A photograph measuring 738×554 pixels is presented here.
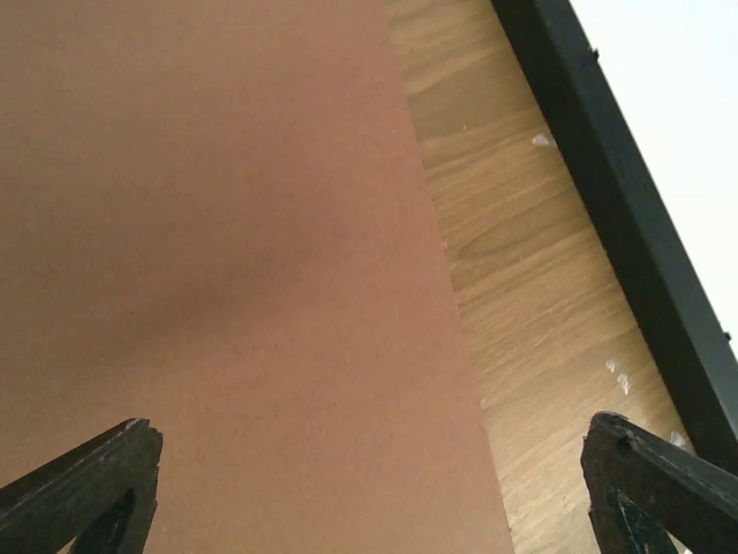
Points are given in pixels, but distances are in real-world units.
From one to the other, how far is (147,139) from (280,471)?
5.74 inches

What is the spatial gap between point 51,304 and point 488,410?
183mm

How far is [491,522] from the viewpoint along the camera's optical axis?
0.193 metres

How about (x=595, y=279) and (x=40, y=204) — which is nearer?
(x=40, y=204)

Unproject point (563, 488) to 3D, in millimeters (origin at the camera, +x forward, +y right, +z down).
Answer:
(202, 88, 93)

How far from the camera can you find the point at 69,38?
185mm

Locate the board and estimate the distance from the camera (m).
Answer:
(231,232), 0.187 m

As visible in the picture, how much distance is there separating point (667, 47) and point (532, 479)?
23.9 centimetres

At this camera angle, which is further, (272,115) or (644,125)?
(644,125)

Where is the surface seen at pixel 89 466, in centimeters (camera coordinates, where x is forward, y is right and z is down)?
(7.3, -4.5, 3.0)

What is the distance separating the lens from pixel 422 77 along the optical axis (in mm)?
215

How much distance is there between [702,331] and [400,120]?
16.8cm

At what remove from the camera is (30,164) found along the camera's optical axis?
6.90 inches

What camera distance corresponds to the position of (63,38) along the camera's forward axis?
18.4 centimetres

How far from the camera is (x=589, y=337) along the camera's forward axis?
21.4 centimetres

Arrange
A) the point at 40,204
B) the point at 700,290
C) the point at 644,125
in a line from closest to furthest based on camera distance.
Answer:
the point at 40,204 < the point at 700,290 < the point at 644,125

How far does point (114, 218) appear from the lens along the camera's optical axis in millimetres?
179

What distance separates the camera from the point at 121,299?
176mm
